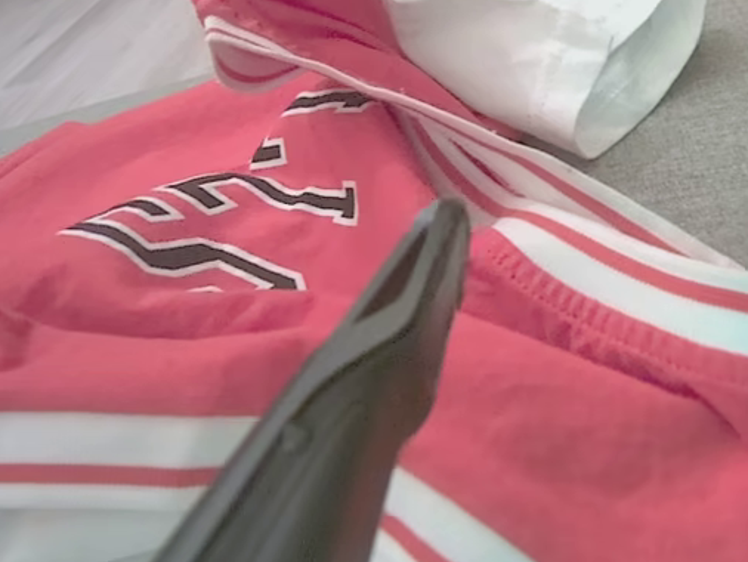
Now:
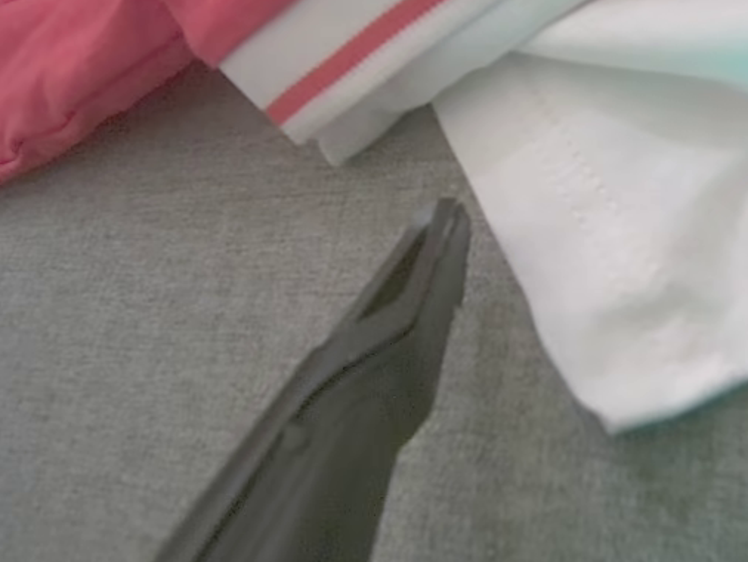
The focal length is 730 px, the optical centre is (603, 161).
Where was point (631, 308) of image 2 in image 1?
out of view
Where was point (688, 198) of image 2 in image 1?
out of view
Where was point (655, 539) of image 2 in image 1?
out of view
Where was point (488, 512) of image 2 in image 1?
out of view
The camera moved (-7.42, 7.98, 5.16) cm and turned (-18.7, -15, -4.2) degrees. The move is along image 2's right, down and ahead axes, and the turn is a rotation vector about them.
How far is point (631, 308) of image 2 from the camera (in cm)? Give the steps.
Same point in image 1: out of view, so can't triangulate
Depth by eye ≈ 9.6 cm
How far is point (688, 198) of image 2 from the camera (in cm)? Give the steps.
Same point in image 1: out of view, so can't triangulate
Depth by eye ≈ 10.1 cm
